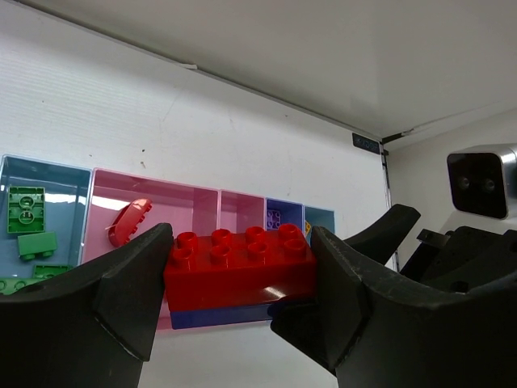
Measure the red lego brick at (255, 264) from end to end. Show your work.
Actual span ≈ 6.2 cm
Opposite edges: (164, 274), (315, 259)
Apparent span = √((315 − 164)² + (274 − 259)²) = 152 px
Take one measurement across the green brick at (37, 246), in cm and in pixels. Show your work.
Actual span ≈ 2.0 cm
Opposite edges: (36, 234), (38, 254)
Apparent span = √((38 − 36)² + (254 − 234)²) = 20 px
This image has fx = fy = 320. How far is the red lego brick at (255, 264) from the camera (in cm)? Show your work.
Distance = focal length × actual span ÷ apparent span = 320 × 6.2 ÷ 152 = 13.1 cm
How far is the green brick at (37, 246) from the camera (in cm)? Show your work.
Distance = focal length × actual span ÷ apparent span = 320 × 2.0 ÷ 20 = 32.0 cm
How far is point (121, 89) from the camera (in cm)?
43.0
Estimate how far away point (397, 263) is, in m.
0.770
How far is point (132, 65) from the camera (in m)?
0.444
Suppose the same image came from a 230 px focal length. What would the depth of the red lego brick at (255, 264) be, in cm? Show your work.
Distance = focal length × actual span ÷ apparent span = 230 × 6.2 ÷ 152 = 9.4 cm
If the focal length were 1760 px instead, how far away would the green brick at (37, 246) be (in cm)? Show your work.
Distance = focal length × actual span ÷ apparent span = 1760 × 2.0 ÷ 20 = 176.0 cm
